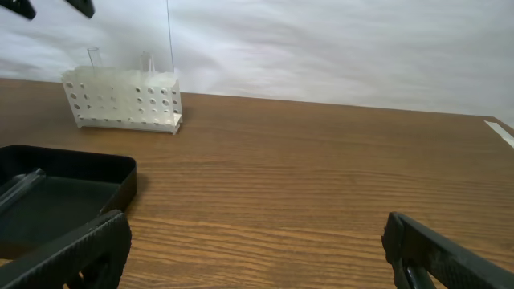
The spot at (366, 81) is 6.2 cm above the tabletop.
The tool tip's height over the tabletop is 16.8 cm.
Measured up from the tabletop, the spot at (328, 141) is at 0.0 cm.
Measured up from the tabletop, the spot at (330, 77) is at 6.4 cm.
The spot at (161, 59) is 7.5 cm above the tabletop.
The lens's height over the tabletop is 24.8 cm.
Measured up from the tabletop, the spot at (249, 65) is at 7.6 cm.
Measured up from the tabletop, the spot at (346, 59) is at 10.7 cm.
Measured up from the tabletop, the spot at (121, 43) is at 10.3 cm.
